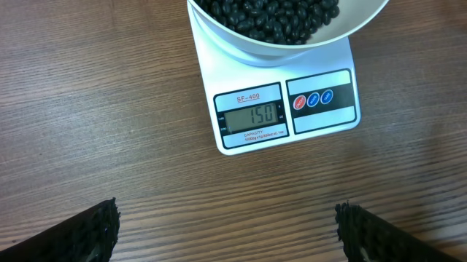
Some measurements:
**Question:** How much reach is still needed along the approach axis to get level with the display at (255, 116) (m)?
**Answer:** Around 0.148 meters

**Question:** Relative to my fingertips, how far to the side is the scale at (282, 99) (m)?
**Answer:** Right: 0.049 meters

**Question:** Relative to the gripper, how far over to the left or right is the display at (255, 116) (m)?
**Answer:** Right: 0.022 meters

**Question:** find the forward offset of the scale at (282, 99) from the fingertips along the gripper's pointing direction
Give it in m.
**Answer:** Around 0.155 meters

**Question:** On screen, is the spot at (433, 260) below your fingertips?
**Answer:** Yes

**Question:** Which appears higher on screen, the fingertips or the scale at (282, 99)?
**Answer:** The scale at (282, 99)

